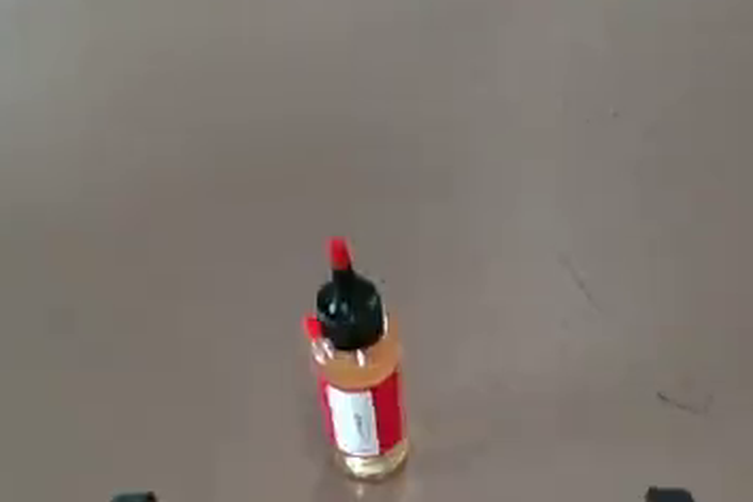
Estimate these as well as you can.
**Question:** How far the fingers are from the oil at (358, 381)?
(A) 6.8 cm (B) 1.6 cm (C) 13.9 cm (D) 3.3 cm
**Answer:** (C) 13.9 cm

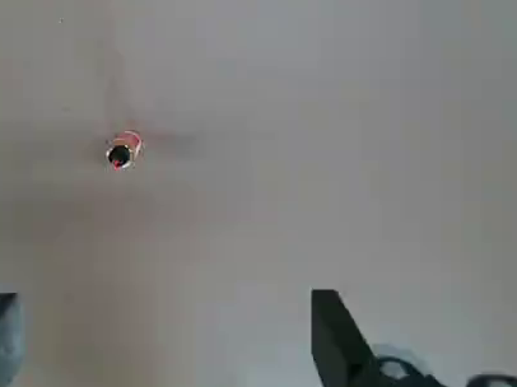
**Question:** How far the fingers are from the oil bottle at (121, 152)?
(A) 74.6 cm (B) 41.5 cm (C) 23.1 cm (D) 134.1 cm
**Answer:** (B) 41.5 cm

